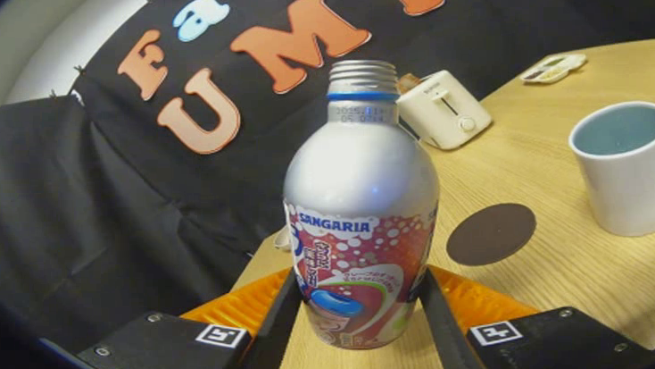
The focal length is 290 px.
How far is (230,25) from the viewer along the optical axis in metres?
0.649

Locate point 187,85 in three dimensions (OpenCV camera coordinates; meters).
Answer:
(-0.414, -0.323, 0.739)

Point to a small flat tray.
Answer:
[554, 67]

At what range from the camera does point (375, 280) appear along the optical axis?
0.106m

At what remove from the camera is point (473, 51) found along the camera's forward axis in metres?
0.596

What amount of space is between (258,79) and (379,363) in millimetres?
745

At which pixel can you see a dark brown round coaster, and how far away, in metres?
[491,233], 0.214 metres

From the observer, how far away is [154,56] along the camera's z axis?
70.9cm

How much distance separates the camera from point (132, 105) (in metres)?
0.790

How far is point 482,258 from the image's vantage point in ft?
0.650

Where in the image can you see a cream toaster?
[443,107]

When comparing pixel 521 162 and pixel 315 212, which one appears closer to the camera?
pixel 315 212

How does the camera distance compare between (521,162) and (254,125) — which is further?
(254,125)

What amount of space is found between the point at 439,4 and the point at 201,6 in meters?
0.658

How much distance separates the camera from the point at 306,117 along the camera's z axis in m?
0.744

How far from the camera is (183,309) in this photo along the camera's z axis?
788mm

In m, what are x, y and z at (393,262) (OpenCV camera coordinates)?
(0.024, 0.033, 0.103)

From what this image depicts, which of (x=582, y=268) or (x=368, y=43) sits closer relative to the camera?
(x=582, y=268)

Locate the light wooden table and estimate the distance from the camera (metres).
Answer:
[576, 282], 0.114 metres

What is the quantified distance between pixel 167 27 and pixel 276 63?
1.346 feet

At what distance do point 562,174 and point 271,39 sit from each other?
71.7 centimetres
